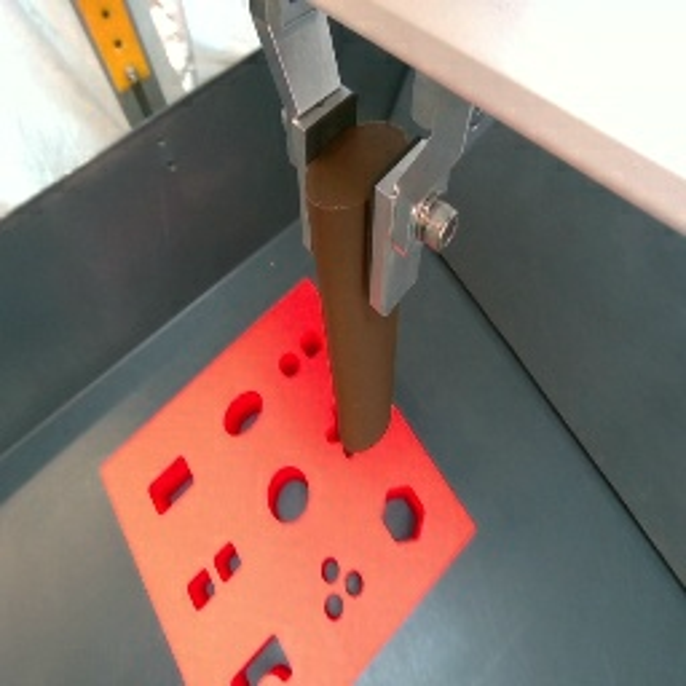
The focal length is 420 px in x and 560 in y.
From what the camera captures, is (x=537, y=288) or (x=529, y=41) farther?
(x=537, y=288)

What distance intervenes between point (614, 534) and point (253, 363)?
1.155 ft

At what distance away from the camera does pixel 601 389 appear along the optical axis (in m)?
0.381

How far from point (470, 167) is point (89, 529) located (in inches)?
18.23

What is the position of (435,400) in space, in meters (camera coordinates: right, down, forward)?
(0.101, 0.044, 0.423)

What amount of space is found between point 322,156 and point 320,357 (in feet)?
0.866

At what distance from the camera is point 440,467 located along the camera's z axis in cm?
40.2

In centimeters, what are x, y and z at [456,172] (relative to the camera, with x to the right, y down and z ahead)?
(13.0, -13.7, 44.7)

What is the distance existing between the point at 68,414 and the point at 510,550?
446 millimetres

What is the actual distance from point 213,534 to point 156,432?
0.285ft

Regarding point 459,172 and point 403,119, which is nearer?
point 459,172

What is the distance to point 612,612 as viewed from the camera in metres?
0.359

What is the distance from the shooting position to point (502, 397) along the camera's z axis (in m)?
0.422

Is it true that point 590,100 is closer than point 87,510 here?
Yes

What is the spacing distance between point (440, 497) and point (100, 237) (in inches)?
13.51

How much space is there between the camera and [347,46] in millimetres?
411

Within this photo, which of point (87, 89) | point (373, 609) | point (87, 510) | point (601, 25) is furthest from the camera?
point (87, 89)

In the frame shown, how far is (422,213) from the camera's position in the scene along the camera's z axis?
0.113m

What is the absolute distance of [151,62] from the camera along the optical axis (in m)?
0.380

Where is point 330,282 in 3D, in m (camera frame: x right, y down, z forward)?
(-0.002, -0.015, 0.142)

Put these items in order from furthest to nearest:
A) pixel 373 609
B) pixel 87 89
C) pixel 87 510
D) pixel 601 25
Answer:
pixel 87 89, pixel 87 510, pixel 373 609, pixel 601 25

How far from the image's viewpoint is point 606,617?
35.8 centimetres

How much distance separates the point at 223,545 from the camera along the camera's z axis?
33.7 centimetres
